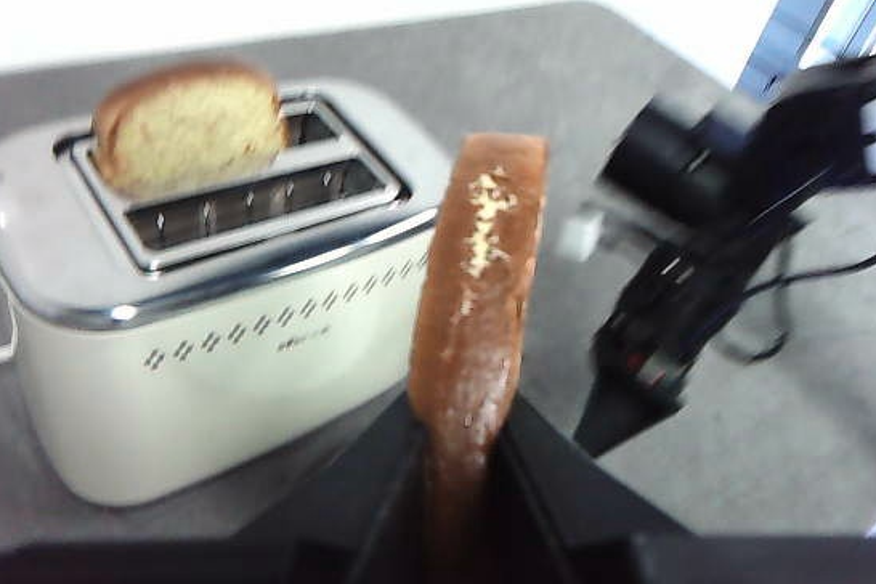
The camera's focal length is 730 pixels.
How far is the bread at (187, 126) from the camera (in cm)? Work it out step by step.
Physical span: about 10.3 cm
Opposite edges: (93, 152), (277, 102)
Span in the image = sqrt((277 - 93)^2 + (152 - 102)^2) = 191 px
Depth = focal length * physical span / span in the image = 730 * 10.3 / 191 = 39.4 cm
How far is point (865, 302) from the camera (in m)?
0.753
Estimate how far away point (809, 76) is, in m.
0.399
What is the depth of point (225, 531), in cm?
44.7
